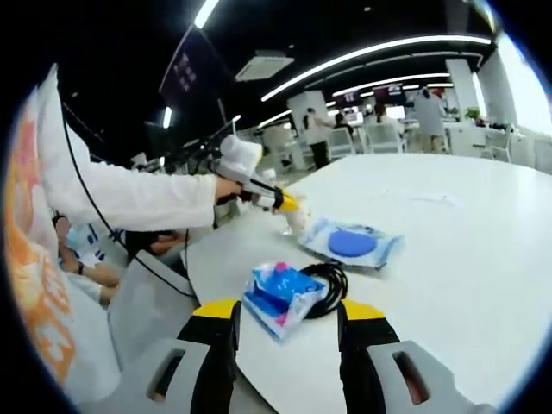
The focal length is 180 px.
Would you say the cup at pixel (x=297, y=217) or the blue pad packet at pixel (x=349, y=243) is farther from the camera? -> The cup
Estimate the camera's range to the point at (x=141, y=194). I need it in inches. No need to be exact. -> 9in
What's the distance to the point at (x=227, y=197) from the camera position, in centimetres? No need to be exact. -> 34cm
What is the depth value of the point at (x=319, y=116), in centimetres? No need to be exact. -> 299cm
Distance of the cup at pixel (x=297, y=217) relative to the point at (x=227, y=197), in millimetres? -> 162mm
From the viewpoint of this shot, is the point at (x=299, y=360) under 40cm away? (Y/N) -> Y
